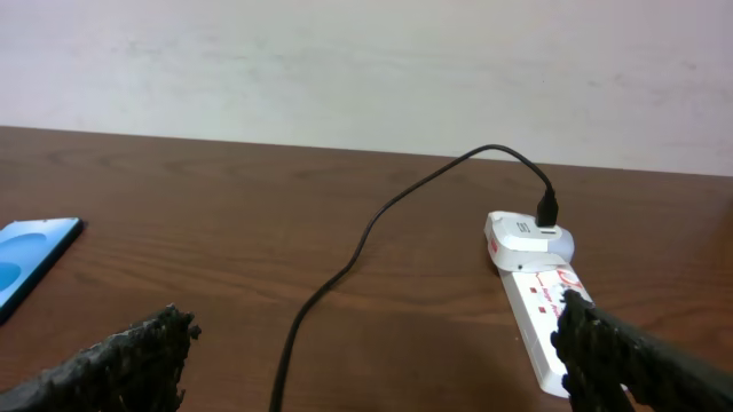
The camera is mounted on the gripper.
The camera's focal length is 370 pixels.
**Question:** Side offset from my fingertips to the phone?
**Answer:** 0.332 meters to the left

**Question:** If the end effector travels 0.1 meters straight along where it's pointed, does it stop short of the phone?
**Answer:** yes

